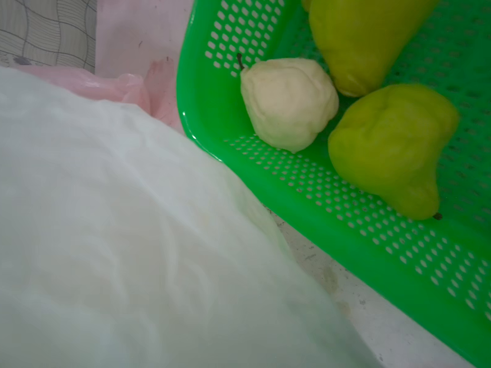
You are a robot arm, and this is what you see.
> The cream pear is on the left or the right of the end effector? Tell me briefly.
The cream pear lies to the gripper's right.
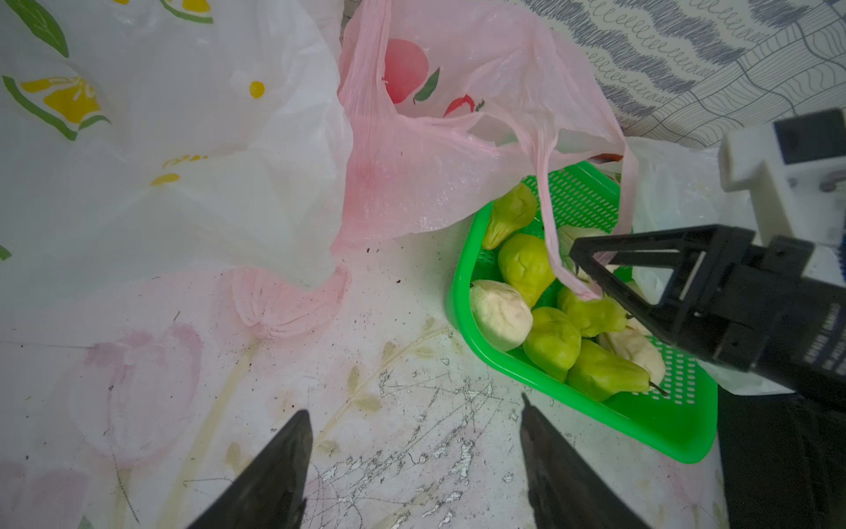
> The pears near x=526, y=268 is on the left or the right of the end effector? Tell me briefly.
The pears near x=526, y=268 lies to the gripper's right.
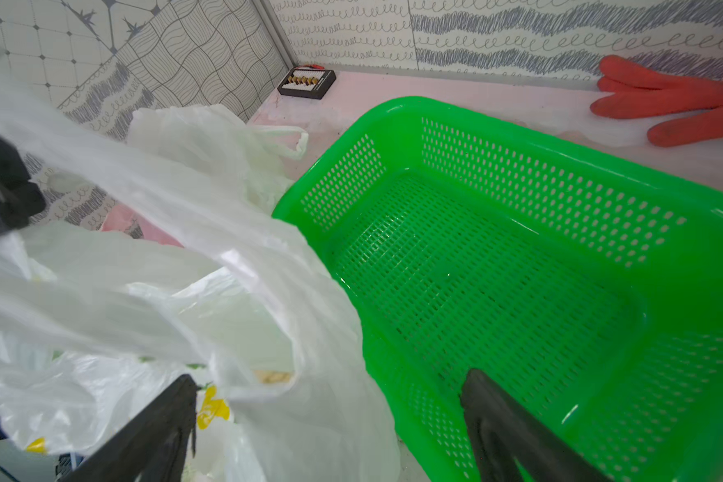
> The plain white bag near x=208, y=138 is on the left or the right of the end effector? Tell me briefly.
The plain white bag near x=208, y=138 lies to the gripper's left.
